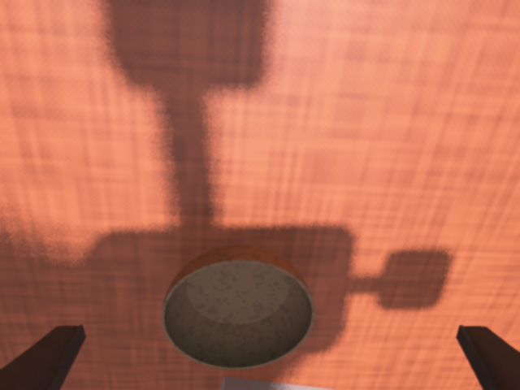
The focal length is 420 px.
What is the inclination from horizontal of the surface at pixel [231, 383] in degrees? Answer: 90
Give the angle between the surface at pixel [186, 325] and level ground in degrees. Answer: 63
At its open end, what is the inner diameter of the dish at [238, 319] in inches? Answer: 2
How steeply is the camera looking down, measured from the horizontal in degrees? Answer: 59
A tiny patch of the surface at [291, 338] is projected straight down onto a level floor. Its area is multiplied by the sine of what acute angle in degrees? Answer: 9
